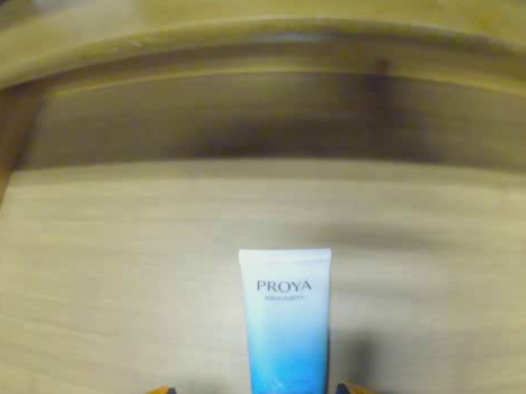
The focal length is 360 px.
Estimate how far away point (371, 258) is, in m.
0.191
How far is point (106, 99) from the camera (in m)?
0.252
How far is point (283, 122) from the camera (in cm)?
22.5
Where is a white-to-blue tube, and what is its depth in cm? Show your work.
Position in the image: (286, 352)
Edges: (248, 360), (328, 358)
Apparent size = √((328 - 248)² + (360 - 358)²) = 80 px
True size ≈ 4.1 cm
Distance from the camera = focal length × true size / apparent size = 360 × 4.1 / 80 = 18.4 cm
